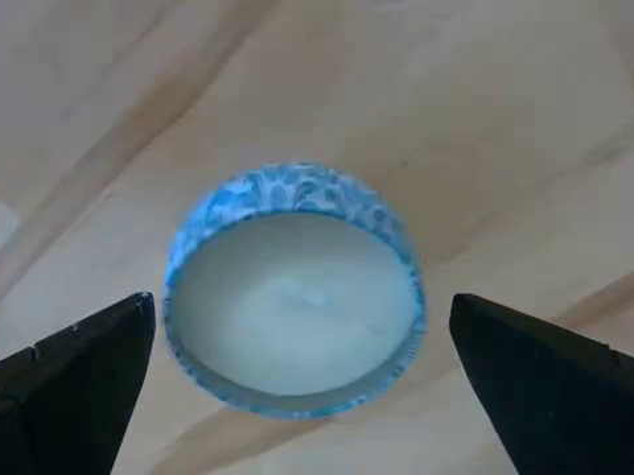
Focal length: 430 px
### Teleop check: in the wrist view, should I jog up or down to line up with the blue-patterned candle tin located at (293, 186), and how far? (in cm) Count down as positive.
-3.5

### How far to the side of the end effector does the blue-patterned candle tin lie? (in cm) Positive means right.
-0.4

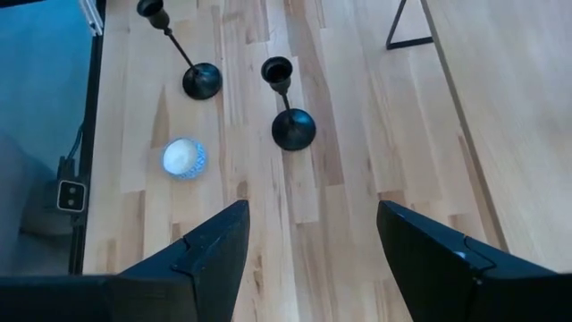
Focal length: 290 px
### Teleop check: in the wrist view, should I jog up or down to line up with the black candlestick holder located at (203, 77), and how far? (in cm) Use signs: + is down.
-2.0

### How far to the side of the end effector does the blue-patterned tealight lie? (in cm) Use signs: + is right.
-17.4

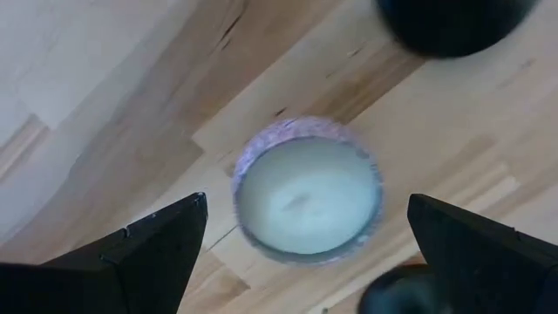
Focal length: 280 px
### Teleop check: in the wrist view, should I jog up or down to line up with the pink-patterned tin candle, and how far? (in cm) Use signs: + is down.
-0.9

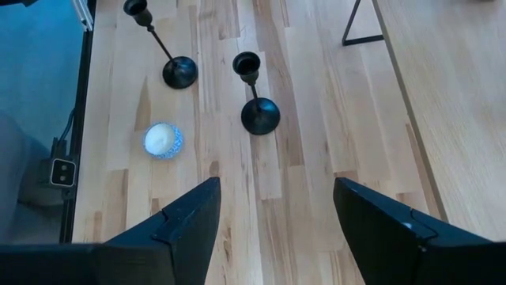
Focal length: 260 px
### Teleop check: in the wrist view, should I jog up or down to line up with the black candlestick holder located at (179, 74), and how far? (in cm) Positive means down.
-1.0

